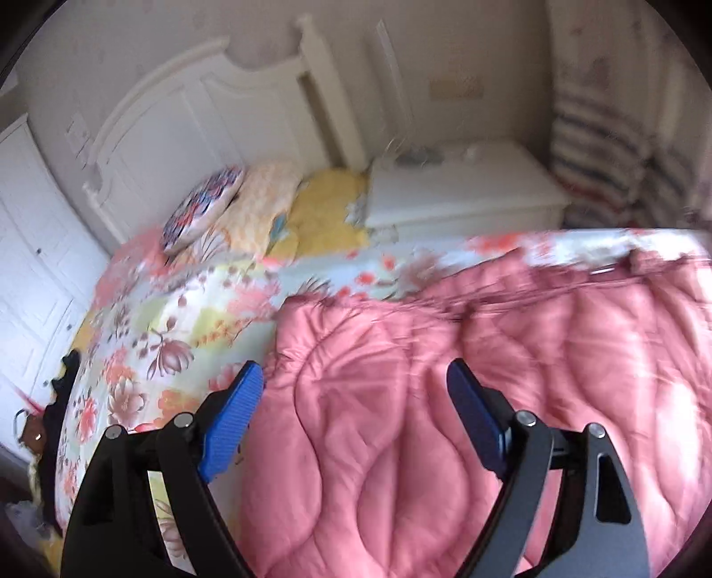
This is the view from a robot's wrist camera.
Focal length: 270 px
The camera sees the surface at (570, 286) at a depth of 18 cm.
In camera coordinates, the surface at (164, 389) has a depth of 25 cm.
The surface at (340, 167) appears at a camera distance of 89 cm.
The distance from the camera to the surface at (422, 317) is 20 cm.
In camera coordinates, the surface at (301, 374) has a depth of 17 cm.
Of the surface at (528, 192) and the surface at (433, 270), the shallower in depth is the surface at (433, 270).
The distance of the surface at (528, 192) from the surface at (433, 270) is about 49 cm.
